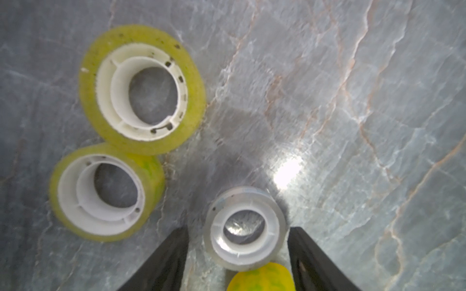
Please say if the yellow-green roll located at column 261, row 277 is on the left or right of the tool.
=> Right, judging by the image.
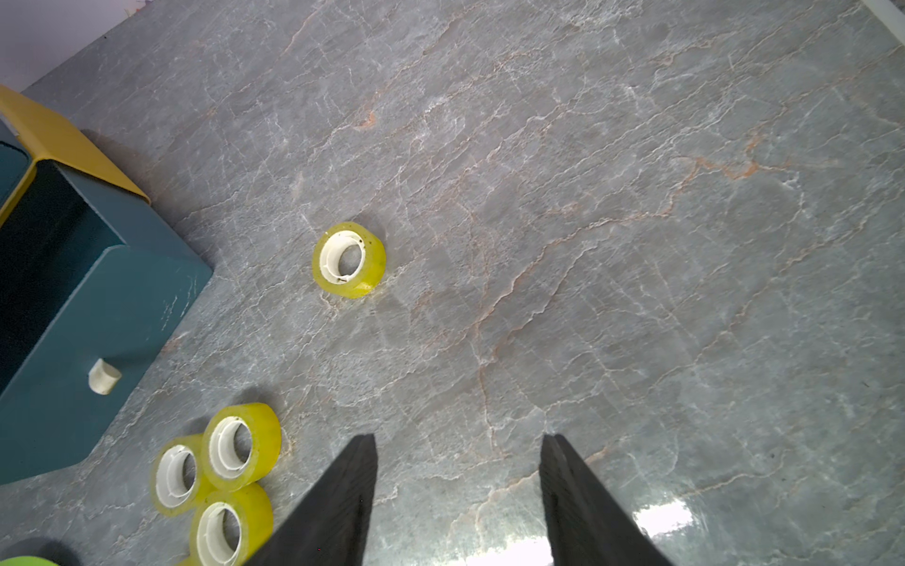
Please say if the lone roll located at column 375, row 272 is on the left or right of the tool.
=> Left, judging by the image.
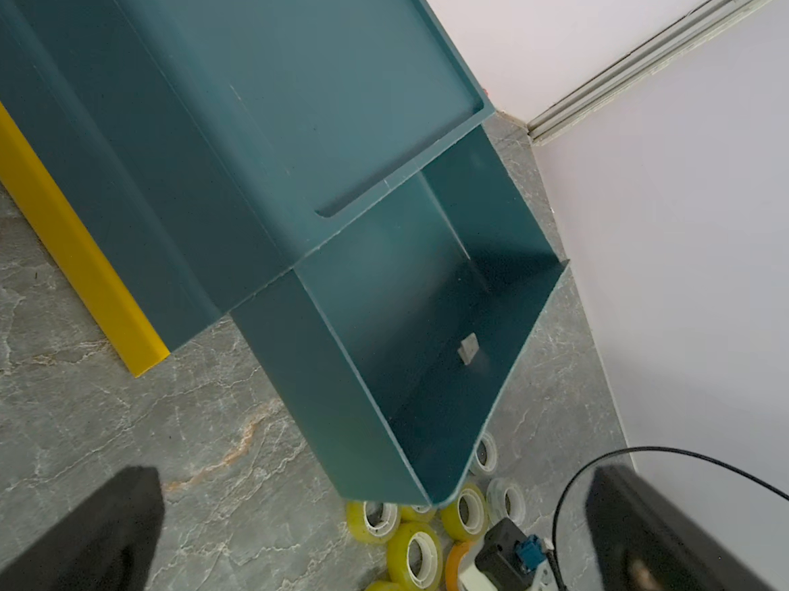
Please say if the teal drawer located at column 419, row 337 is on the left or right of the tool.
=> Right, judging by the image.
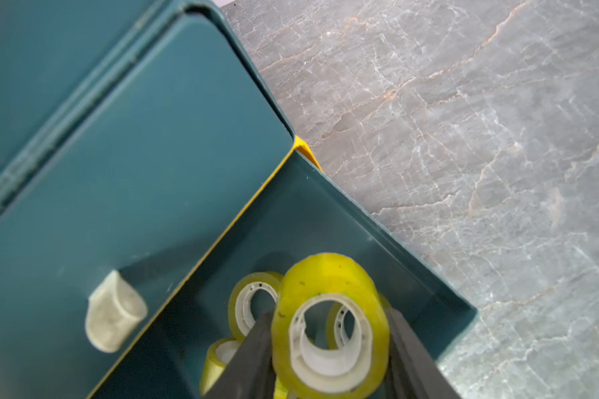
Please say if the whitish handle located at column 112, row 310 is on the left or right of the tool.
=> Left, judging by the image.
